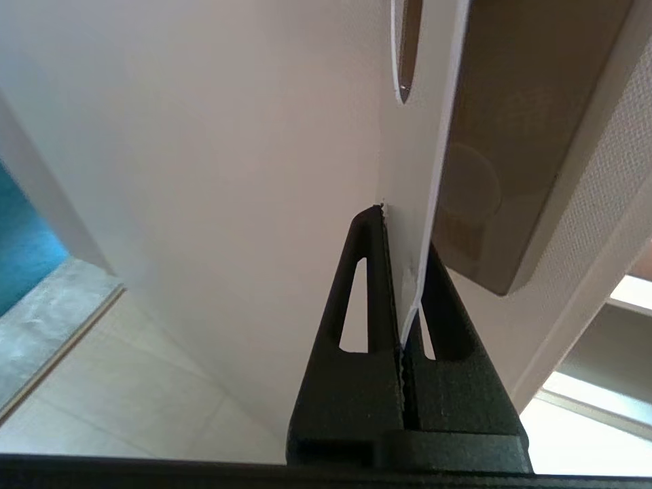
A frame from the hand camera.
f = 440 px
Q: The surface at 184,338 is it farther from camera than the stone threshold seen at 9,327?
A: No
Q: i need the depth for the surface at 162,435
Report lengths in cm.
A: 100.8 cm
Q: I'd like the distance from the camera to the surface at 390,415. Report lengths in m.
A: 0.073 m
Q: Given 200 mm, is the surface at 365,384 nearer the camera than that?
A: Yes
